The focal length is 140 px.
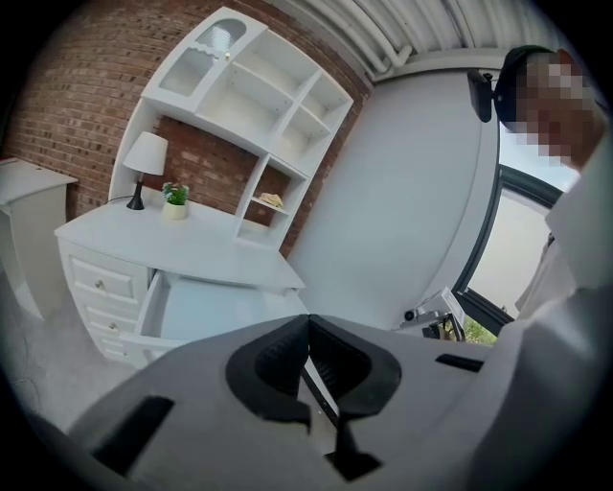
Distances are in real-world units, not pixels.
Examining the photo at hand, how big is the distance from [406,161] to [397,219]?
1.240 feet

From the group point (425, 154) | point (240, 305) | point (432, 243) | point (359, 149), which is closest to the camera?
point (240, 305)

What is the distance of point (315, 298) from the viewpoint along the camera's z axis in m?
1.02

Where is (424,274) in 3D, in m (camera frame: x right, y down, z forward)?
(0.536, 0.138, 0.540)

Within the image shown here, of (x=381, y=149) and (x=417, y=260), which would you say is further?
(x=381, y=149)

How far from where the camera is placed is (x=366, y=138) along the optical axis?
0.97 metres

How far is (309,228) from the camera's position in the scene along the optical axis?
4.099 ft

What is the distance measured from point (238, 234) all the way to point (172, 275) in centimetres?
46.0

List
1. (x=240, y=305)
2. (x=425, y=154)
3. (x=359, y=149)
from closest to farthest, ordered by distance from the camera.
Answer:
(x=240, y=305) < (x=425, y=154) < (x=359, y=149)

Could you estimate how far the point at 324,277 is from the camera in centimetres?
100.4

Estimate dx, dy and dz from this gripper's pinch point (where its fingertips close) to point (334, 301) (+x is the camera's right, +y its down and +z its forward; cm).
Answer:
(17.6, 31.8, 78.1)

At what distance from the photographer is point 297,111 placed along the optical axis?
65.5 cm

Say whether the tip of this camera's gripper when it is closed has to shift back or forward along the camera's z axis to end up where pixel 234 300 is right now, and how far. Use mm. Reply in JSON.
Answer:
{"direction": "forward", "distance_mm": 344}

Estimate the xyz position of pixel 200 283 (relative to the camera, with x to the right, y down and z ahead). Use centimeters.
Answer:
(-37.1, 13.7, 43.2)

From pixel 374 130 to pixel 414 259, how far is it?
1.04 m

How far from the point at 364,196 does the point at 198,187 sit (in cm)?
108.7

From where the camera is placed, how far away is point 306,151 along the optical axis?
92.2 centimetres

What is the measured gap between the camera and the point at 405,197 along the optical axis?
67.8cm

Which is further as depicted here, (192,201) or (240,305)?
(192,201)

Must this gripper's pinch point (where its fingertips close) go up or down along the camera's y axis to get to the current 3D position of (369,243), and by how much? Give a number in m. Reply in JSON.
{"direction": "up", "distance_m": 0.061}

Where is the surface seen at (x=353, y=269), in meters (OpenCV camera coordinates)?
(0.286, 0.154, 0.839)

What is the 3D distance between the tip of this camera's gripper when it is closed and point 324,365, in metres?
0.04

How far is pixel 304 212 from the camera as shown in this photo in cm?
128.7

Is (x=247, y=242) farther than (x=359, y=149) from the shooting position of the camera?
No

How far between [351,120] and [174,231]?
1.61m

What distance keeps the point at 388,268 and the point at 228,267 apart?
744 mm

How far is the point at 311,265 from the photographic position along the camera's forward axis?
3.693 ft
